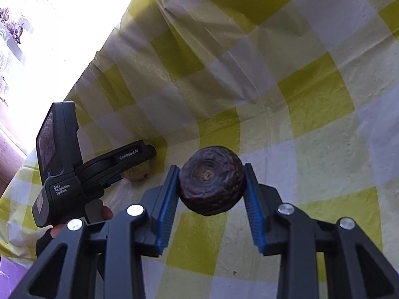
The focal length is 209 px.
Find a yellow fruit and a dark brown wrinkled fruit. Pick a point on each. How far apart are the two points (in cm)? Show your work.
Yellow fruit: pixel (138, 175), depth ≈ 27.8 cm
Dark brown wrinkled fruit: pixel (210, 181), depth ≈ 10.3 cm
Difference across the image ≈ 11.5 cm
Depth difference = 27.8 - 10.3 = 17.5 cm
Total distance = sqrt(difference across the image^2 + depth difference^2) = sqrt(11.5^2 + 17.5^2) = 20.9 cm
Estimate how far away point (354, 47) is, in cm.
12.6
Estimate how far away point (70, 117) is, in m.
0.187
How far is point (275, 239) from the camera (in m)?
0.064
